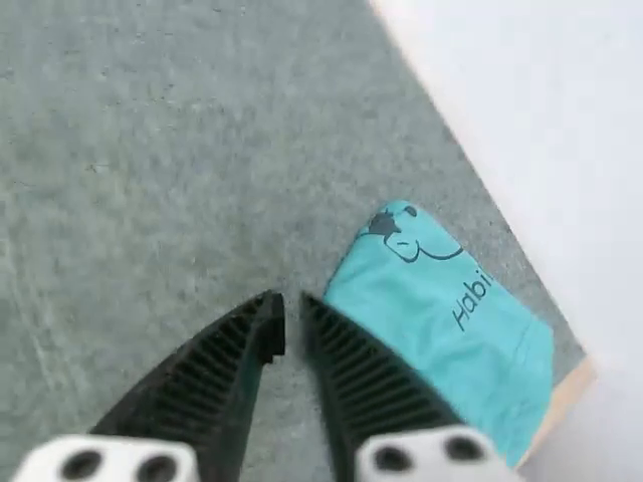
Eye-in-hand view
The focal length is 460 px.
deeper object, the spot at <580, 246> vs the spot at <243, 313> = spot at <580, 246>
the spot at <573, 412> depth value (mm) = 419
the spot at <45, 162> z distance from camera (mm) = 251
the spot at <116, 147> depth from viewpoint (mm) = 274
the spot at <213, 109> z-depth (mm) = 319
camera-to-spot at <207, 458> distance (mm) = 77
